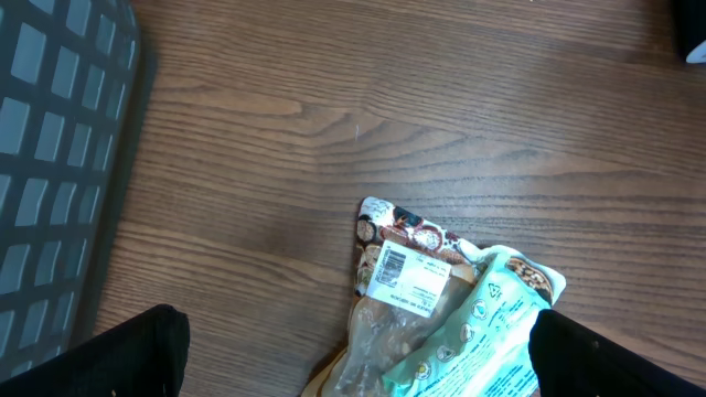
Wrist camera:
Q1. Quick sanity check: point (375, 188) more than 200 millimeters out from the camera? Write 1 for yes and 0 for no.
A1. 1

Q2. Point (408, 167) — depth, in millimeters?
A2. Depth: 279 millimeters.

Q3. Along the viewing direction, how far away is point (105, 353), in millimeters?
A3. 69 millimeters.

Q4. Which is at a greater distance from the camera, point (196, 38) or point (500, 286)?
A4. Point (196, 38), it's more distant.

Q5. Check whether the distance from the camera to point (673, 344) exceeds 100 millimeters. Write 1 for yes and 0 for no.
A5. 1

Q6. How far away does point (86, 228) sit from the point where this was shot, in millimeters?
A6. Roughly 237 millimeters.

